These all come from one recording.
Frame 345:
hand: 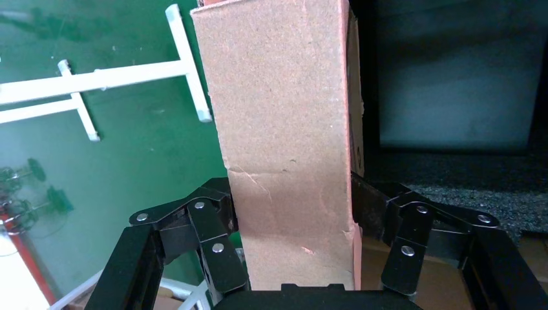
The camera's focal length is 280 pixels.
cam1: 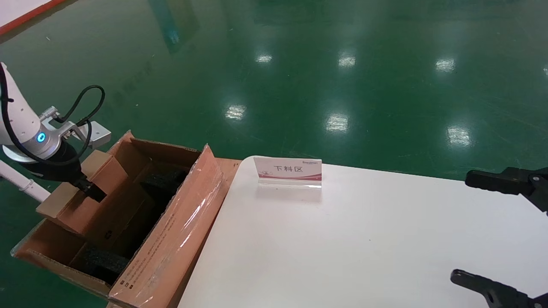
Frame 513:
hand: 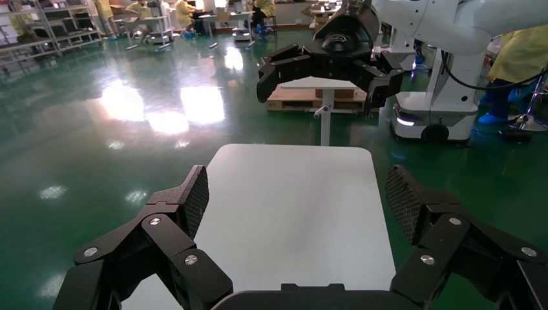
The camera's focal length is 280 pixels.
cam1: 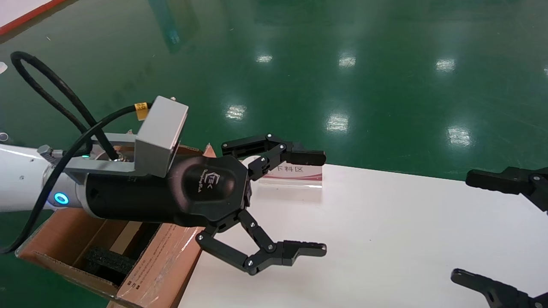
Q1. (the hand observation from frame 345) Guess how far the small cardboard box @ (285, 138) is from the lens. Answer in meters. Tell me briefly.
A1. Roughly 0.120 m from the viewpoint.

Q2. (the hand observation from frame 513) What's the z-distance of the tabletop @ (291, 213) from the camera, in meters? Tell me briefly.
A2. 0.740 m.

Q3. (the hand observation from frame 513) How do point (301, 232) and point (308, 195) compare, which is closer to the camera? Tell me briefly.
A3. Point (301, 232) is closest.

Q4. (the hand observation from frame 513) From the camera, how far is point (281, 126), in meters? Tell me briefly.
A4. It's roughly 2.662 m from the lens.

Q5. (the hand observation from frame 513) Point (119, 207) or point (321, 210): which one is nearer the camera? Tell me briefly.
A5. It's point (321, 210).

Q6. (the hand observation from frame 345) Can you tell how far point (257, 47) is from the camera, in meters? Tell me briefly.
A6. I'd estimate 0.109 m.

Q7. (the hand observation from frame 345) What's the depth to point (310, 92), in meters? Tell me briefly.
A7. I'd estimate 0.111 m.

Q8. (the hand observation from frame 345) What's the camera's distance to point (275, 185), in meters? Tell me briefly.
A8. It's about 0.129 m away.

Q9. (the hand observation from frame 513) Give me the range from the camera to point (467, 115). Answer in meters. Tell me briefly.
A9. Close to 2.008 m.

